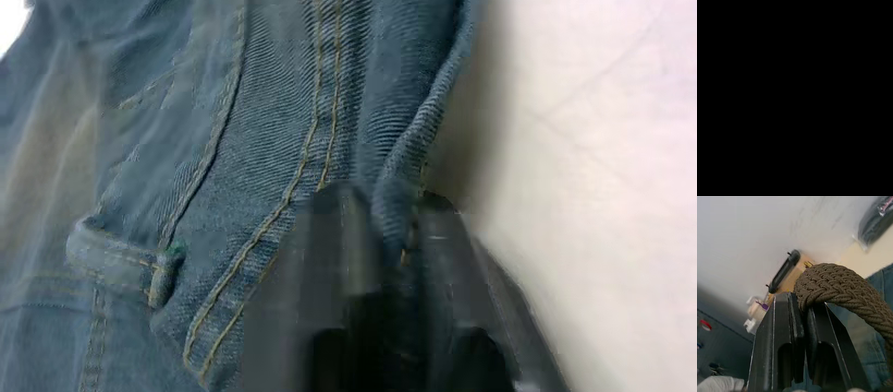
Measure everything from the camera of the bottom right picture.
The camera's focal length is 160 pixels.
**Estimate, in the real 3D scene, the distance from pixel [875, 342] to the braided belt @ [842, 289]. Measure in metres. Format: JSON**
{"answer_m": 0.229}

**Does the braided belt @ [842, 289] fall at a range of less than 0.04 m from the camera? Format: JSON**
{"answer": false}

**Which would the camera see as farther away: pixel [727, 267] or pixel [796, 218]? Format: JSON**
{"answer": "pixel [727, 267]"}

**Find the distance between pixel [782, 237] and the camera. Measure in metres. Format: JSON**
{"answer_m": 0.658}

